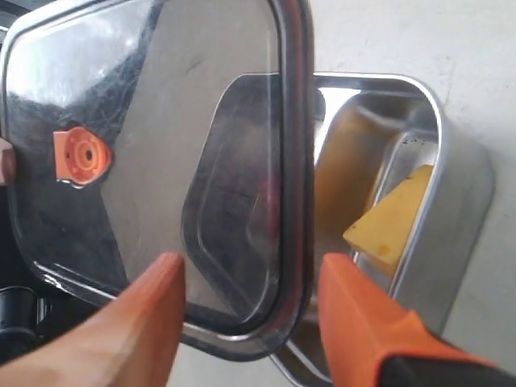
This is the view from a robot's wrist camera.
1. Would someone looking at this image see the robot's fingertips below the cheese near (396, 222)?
yes
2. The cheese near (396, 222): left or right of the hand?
right
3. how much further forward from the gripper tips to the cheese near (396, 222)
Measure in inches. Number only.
3.3
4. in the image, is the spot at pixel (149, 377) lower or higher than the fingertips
lower
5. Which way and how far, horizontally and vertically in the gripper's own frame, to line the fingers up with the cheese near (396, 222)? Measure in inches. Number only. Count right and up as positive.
2.9, -0.9
